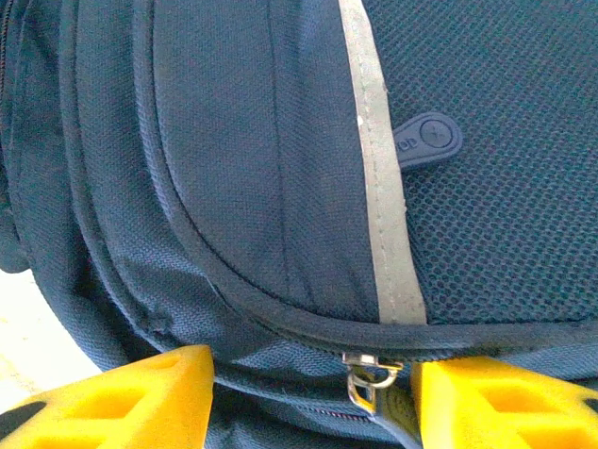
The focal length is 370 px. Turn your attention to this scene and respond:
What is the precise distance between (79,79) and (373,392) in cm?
11.2

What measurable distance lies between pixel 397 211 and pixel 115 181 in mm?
73

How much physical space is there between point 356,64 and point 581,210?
0.066m

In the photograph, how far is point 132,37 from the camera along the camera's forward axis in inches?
4.10

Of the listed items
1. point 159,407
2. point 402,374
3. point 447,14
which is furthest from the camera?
point 447,14

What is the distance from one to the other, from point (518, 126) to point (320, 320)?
0.225ft

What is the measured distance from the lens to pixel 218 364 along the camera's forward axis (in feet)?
0.300

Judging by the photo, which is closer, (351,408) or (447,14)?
(351,408)

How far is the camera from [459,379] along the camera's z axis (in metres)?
0.069

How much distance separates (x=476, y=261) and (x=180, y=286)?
0.225ft

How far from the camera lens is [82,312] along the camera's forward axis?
0.105m

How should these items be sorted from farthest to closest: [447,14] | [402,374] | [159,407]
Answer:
[447,14]
[402,374]
[159,407]

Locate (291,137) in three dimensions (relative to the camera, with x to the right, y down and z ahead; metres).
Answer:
(-0.002, -0.023, 0.098)

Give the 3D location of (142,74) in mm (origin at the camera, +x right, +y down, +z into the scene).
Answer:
(-42, -40, 99)

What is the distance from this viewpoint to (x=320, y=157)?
94 mm

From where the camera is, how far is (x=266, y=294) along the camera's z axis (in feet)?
0.279

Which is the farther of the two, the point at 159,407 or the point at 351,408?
the point at 351,408

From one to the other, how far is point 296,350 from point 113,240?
0.181 feet

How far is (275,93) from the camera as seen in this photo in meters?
0.101

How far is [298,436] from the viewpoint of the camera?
3.91 inches

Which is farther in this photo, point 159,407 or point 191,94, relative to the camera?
point 191,94

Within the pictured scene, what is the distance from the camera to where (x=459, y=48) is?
0.109m

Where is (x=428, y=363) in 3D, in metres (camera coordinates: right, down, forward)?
(0.028, 0.030, 0.079)
